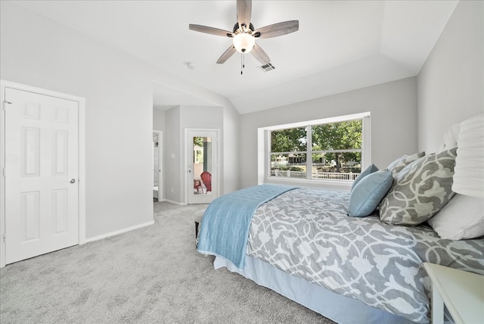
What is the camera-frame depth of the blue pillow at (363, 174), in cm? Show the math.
Opposite edges: (350, 189), (377, 168)
Actual span across the line of sight ≈ 36.6 cm
Span in pixels = √((377 - 350)² + (189 - 168)²) = 34 px
Focal length ≈ 180 px
Depth = focal length × actual span / span in pixels = 180 × 36.6 / 34 = 193.8 cm
